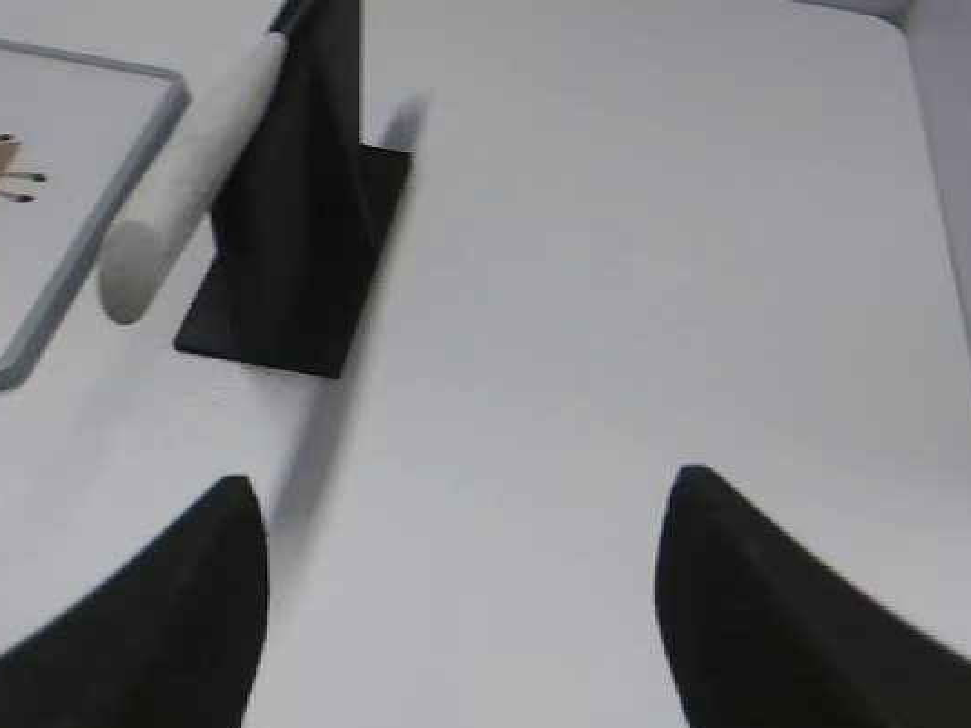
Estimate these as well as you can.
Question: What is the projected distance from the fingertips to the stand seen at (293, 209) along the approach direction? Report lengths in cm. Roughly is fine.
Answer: 27 cm forward.

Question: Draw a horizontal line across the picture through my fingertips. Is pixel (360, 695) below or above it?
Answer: Pixel (360, 695) appears below the fingertips in the picture.

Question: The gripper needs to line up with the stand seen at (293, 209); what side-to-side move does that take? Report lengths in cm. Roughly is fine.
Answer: Maybe 7 cm left.

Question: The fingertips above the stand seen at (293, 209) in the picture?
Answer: No.

